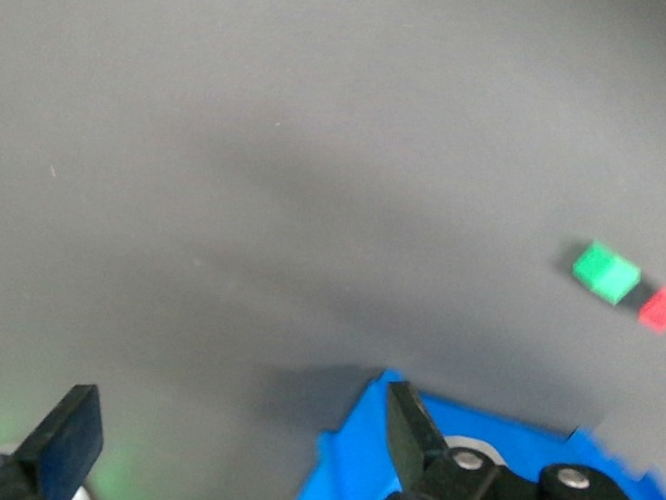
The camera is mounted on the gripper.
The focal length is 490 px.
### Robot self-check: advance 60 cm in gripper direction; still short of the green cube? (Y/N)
N

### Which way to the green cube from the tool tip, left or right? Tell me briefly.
right

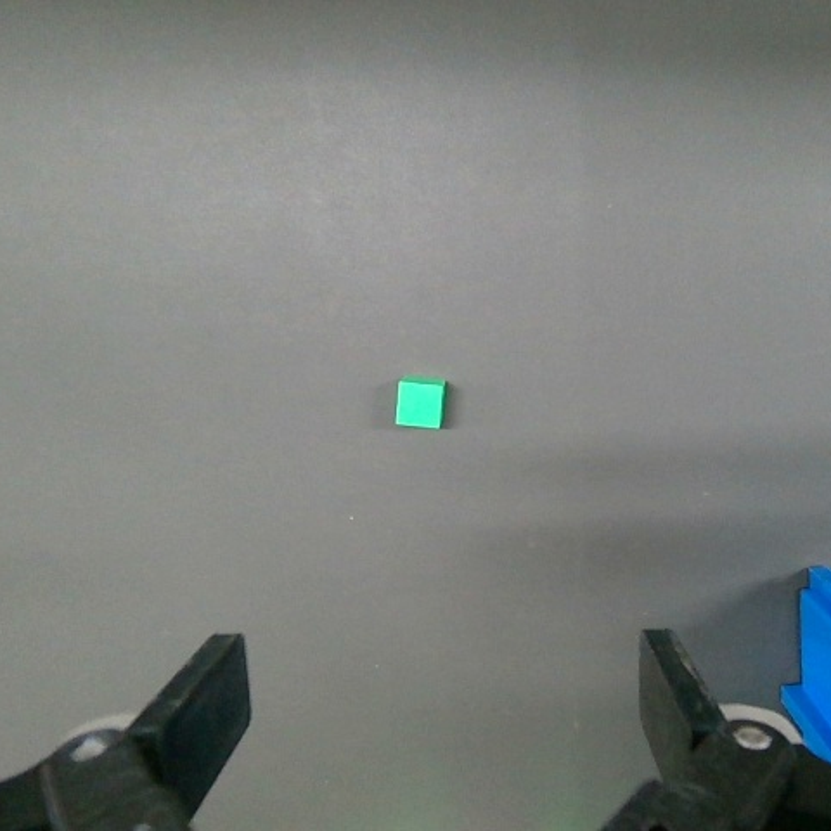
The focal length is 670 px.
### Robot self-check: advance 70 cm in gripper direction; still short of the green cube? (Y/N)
N

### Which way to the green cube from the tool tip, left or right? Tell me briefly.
left

